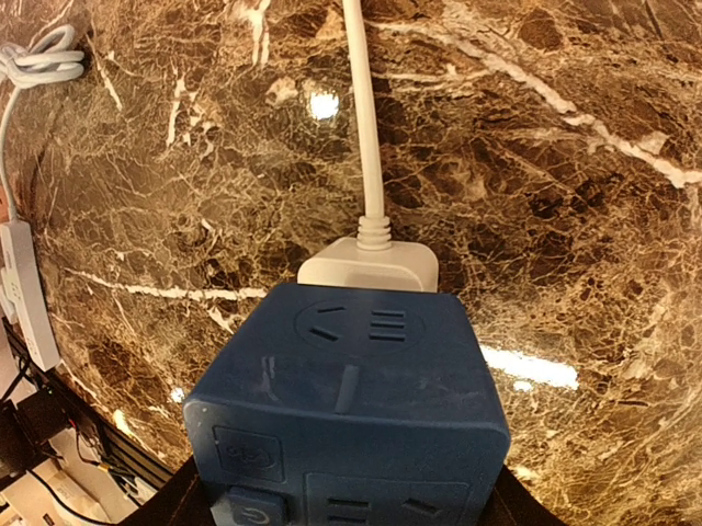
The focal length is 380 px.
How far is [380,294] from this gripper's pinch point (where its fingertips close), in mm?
46

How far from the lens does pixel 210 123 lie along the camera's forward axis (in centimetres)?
17.5

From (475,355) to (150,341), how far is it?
0.245 metres

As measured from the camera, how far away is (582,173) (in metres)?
0.118

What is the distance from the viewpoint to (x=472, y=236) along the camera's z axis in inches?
5.62

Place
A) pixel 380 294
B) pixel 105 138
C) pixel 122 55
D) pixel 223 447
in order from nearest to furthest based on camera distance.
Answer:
pixel 223 447
pixel 380 294
pixel 122 55
pixel 105 138

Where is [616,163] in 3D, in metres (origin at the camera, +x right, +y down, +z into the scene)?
(0.103, -0.037, 0.111)

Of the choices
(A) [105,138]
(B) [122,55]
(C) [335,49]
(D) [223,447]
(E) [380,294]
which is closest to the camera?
(D) [223,447]

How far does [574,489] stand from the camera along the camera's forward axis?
15.3 cm

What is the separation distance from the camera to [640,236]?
0.114 meters

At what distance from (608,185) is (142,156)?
0.789 ft

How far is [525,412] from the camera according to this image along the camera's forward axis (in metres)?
0.153

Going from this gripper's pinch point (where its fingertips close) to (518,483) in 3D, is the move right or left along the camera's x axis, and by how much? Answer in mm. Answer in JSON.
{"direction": "right", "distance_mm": 37}

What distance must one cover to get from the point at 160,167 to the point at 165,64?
0.198 ft

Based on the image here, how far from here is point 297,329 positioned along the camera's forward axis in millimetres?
86

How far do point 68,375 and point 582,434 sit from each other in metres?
0.496

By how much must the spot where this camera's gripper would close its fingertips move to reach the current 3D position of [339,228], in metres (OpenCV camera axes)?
(-0.001, -0.067, 0.070)

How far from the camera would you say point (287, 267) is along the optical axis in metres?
0.181

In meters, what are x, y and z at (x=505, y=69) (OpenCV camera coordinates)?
(0.061, -0.072, 0.118)

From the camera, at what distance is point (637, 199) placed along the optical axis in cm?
11.1

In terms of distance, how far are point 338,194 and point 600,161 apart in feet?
0.356

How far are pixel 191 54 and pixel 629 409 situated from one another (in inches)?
11.10

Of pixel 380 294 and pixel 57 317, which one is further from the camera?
pixel 57 317

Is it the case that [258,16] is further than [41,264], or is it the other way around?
[41,264]

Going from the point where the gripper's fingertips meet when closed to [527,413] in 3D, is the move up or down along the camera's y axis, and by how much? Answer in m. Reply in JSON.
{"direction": "down", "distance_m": 0.019}

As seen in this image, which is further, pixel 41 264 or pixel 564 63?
pixel 41 264

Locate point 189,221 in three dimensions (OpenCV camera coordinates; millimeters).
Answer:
(-85, -23, 199)
